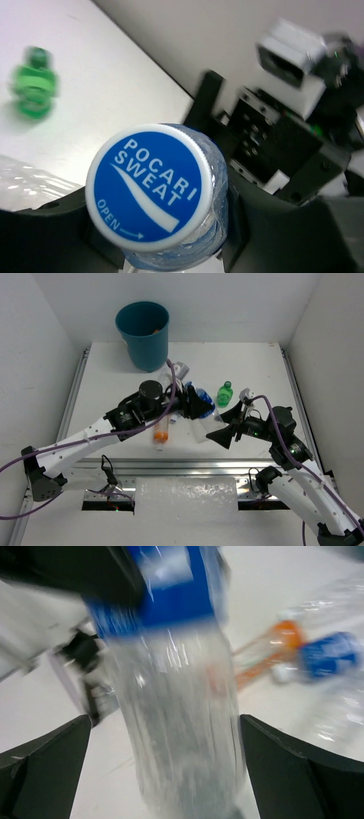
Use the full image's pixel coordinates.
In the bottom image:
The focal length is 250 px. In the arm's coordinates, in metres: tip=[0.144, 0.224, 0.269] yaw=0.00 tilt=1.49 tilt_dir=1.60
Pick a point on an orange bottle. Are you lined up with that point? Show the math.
Orange bottle: pixel (263, 652)
Spot straight below the gripper: (245, 803)
Gap right in the image ≈ 0.085 m
Gap up in the image ≈ 0.220 m
Image right, in the arm's axes = (cos(yaw), sin(yaw)) = (cos(0.00), sin(0.00)) = (1.000, 0.000)
Image up, in the arm's axes = (-sin(yaw), cos(yaw)) = (0.000, 1.000)
Move = gap right * image right + gap up * image up = 0.085 * (1.000, 0.000) + 0.220 * (0.000, 1.000) = (0.085, 0.220) m
Goal = tip + move = (0.144, 0.224) + (0.085, 0.220) = (0.229, 0.444) m
Length of the move = sqrt(0.085^2 + 0.220^2) = 0.236 m
Lined up (within 0.02 m)? 0.236 >= 0.02, so no
